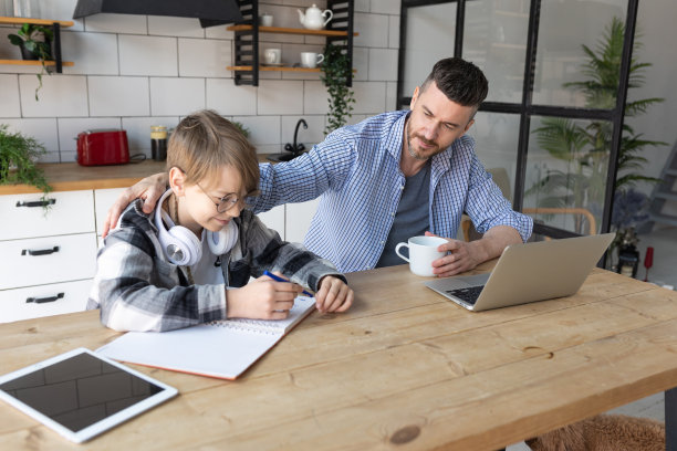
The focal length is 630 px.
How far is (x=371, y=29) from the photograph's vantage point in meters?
3.86

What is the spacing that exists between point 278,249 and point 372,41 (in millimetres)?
2677

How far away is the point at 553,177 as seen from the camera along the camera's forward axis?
3031 mm

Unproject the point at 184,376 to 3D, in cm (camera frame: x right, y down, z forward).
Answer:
(-24, 23, 96)

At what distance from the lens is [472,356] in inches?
42.7

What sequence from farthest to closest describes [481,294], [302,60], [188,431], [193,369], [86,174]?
[302,60] > [86,174] > [481,294] > [193,369] > [188,431]

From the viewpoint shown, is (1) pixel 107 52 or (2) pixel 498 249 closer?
(2) pixel 498 249

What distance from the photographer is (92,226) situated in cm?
274

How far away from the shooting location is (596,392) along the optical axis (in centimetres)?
98

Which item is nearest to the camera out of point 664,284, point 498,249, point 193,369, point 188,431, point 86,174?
point 188,431

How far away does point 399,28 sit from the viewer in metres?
3.97

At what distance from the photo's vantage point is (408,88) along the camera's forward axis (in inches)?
156

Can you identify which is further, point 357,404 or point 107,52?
point 107,52

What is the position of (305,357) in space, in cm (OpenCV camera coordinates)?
(-5, 22, 105)

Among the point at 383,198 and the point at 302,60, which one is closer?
the point at 383,198

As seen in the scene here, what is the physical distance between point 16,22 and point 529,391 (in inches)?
105

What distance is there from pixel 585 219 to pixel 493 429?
2.26 meters

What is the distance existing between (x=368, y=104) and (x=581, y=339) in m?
2.96

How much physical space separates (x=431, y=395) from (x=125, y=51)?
9.14ft

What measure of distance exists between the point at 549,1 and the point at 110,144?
2178mm

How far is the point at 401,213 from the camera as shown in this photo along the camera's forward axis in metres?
2.04

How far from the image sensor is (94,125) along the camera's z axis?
319 cm

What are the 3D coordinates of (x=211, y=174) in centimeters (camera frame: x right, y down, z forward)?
(-25, -10, 124)
